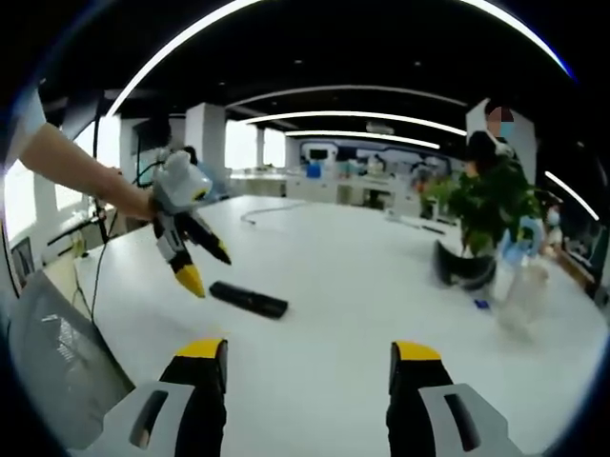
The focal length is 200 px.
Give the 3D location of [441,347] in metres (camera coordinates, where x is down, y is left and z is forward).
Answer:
(0.155, -0.206, 0.227)

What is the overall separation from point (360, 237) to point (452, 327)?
1.405ft

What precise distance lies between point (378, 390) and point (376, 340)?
0.281 feet

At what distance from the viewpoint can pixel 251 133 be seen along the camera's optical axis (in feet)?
14.691

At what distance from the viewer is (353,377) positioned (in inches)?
7.89

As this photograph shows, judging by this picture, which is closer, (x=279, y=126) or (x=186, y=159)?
(x=186, y=159)

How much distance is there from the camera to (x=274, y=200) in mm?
1192

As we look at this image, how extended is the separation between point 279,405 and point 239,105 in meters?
4.793

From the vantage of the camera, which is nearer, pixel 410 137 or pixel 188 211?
pixel 188 211

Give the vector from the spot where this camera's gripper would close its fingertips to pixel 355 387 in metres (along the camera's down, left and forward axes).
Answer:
(0.110, -0.047, 0.060)

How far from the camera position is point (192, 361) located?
0.074m

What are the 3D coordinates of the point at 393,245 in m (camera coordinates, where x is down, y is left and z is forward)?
(0.001, -0.276, 0.598)

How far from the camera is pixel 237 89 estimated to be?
2687 millimetres

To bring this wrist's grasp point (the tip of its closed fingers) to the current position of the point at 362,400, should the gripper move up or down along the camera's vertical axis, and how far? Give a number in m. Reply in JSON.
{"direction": "down", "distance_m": 0.118}

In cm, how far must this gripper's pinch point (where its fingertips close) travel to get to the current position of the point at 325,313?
19.5

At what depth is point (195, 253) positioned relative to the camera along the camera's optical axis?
0.485 m

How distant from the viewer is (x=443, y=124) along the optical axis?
10.225 feet

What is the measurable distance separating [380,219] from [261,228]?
54.6 centimetres

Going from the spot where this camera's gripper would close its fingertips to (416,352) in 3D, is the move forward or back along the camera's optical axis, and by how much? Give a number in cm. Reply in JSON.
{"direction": "back", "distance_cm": 4.5}

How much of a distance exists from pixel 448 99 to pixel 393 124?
7.305ft

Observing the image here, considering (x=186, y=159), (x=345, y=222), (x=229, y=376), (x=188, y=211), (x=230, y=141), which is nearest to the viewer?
(x=229, y=376)

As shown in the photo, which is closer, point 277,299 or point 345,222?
point 277,299

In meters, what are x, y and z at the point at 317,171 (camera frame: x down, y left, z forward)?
(-1.244, -0.205, 3.275)

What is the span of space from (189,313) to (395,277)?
41.9 cm

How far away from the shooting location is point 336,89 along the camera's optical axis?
2.720 m

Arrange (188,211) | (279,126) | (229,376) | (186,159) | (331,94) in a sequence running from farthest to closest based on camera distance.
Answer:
(279,126) → (331,94) → (188,211) → (186,159) → (229,376)

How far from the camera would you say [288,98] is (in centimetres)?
334.1
